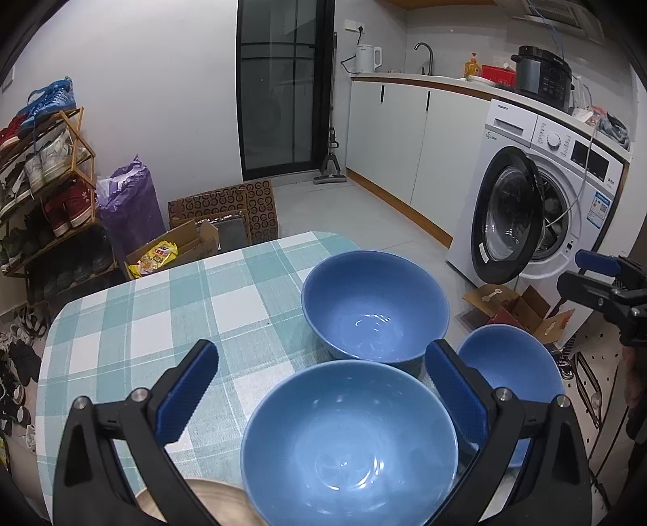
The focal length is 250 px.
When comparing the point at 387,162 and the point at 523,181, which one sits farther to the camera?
the point at 387,162

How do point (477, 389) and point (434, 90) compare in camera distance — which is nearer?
point (477, 389)

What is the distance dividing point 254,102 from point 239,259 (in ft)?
4.827

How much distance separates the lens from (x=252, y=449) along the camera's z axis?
14.7 cm

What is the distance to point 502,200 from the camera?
759 millimetres

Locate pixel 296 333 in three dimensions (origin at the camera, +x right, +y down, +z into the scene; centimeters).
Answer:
(-3.4, 8.7, 32.9)

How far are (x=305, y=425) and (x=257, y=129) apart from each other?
176.8 centimetres

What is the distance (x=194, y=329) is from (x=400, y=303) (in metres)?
0.297

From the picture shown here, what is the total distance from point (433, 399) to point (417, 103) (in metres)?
1.434

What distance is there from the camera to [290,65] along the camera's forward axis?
1.275m

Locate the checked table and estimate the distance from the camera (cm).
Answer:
[162, 308], 34.4 cm

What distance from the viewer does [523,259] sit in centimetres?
51.3

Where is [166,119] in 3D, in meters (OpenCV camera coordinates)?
(-0.620, -0.597, 0.716)

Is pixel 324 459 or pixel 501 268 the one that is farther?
pixel 501 268

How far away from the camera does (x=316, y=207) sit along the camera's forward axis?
1.570 metres

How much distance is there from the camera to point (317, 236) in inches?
20.03

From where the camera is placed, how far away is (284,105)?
1.468 metres

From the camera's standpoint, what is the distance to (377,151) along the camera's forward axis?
153.8 cm
